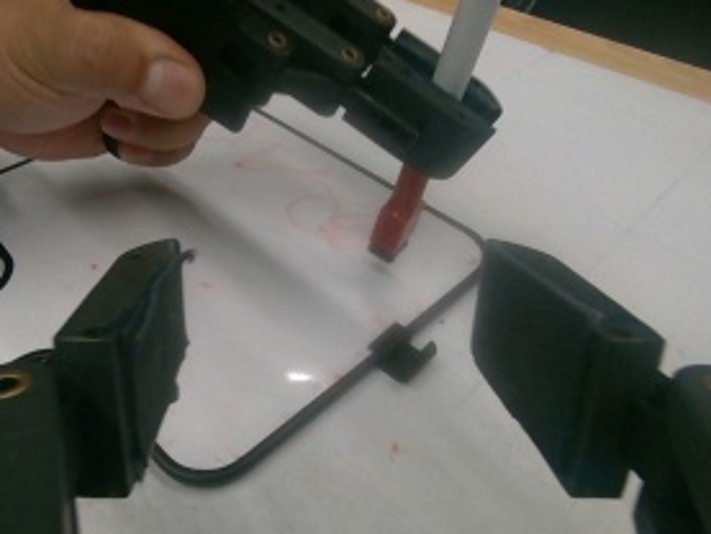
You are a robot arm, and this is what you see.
Let me know the depth of point (x=160, y=340). I need it in mm. Answer in a sentence.

Along the camera's viewing axis, point (x=160, y=340) is 82 millimeters out.

Give a pixel on the small black clip, and its distance along the optical axis in mm.

(x=404, y=355), 200 millimeters

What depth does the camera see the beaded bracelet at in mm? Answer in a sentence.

I don't see any beaded bracelet in this image.

Distance from camera: which is greater, point (x=201, y=258) or point (x=550, y=350)? Answer in a sentence.

Of point (x=201, y=258) and point (x=550, y=350), the one sitting further away is point (x=201, y=258).

